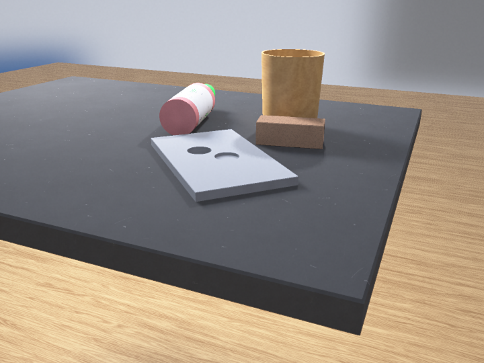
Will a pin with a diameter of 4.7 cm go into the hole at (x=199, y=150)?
No.

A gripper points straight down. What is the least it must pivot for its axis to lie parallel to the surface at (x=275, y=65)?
Roughly 2 deg.

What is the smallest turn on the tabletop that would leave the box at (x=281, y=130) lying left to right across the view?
Roughly 11 deg.

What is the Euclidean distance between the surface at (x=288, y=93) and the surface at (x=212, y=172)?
Roughly 19.4 cm.

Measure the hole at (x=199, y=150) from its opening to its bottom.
Roughly 0.8 cm.

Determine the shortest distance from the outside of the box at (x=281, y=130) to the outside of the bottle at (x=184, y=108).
Roughly 8.4 cm.

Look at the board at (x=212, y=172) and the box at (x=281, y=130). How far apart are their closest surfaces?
Roughly 1.4 cm.

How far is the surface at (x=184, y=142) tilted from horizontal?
Roughly 0 deg.

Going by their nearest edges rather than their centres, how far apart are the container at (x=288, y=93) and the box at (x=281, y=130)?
Roughly 1.0 cm.

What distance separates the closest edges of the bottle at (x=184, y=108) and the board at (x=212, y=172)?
Roughly 1.2 cm.

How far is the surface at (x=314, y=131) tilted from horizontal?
Roughly 90 deg.

